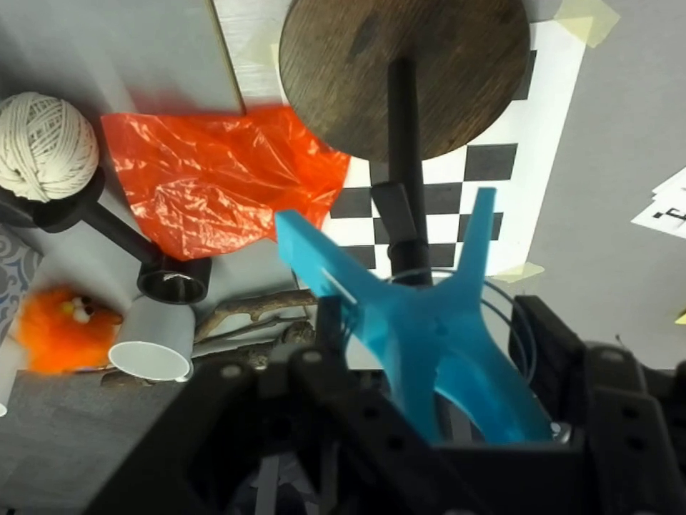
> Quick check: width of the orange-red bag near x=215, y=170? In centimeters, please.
About 18.6 cm, judging by the image.
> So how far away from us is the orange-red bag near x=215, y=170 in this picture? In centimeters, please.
Around 43.0 cm.
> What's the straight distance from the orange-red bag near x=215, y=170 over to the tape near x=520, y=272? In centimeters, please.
They're about 33.0 cm apart.
